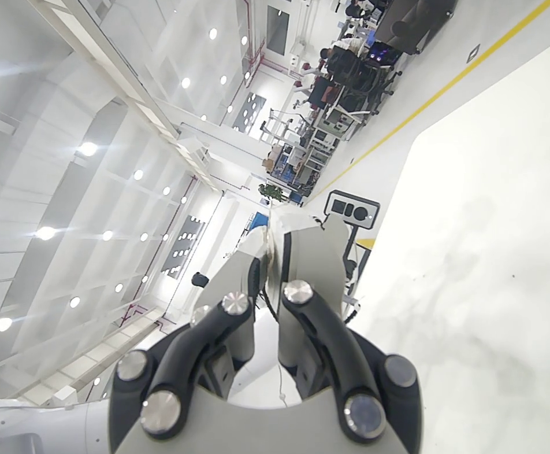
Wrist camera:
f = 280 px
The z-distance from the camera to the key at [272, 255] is 11 cm.
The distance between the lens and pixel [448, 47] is 273 cm.
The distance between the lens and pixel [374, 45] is 397 cm.
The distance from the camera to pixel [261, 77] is 601 cm.
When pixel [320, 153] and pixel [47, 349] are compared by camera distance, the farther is pixel [320, 153].
